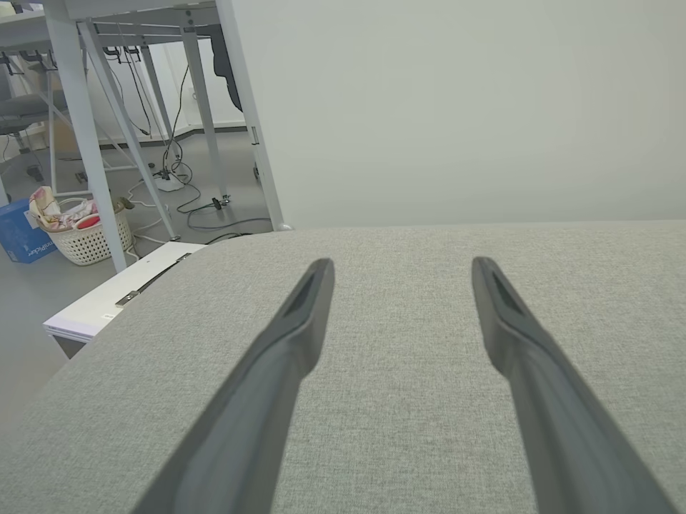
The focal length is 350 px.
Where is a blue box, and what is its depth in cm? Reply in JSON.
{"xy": [14, 238], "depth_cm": 119.8}
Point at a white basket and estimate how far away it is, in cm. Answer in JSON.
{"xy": [93, 238], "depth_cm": 115.4}
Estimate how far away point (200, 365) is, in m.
0.28
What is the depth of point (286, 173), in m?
0.71
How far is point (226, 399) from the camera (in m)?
0.06
